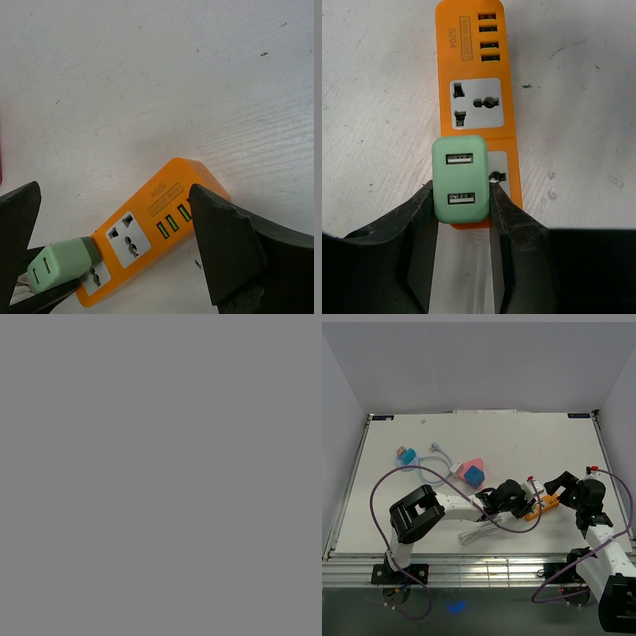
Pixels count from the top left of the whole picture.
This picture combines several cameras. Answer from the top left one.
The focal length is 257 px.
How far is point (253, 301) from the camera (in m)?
0.076
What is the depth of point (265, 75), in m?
0.182
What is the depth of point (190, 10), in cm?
21.8
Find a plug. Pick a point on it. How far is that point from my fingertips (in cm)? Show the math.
Where the fingertips would meet: at (114, 189), depth ≈ 14.9 cm
Plug: at (56, 265), depth ≈ 18.6 cm
Forward = object depth - fingertip depth = 18.6 - 14.9 = 3.7 cm
Right of the fingertips ≈ -4.4 cm
Down from the fingertips ≈ 6.0 cm
Distance = √(forward² + right² + down²) = √(3.7² + (-4.4)² + 6.0²) = 8.3 cm
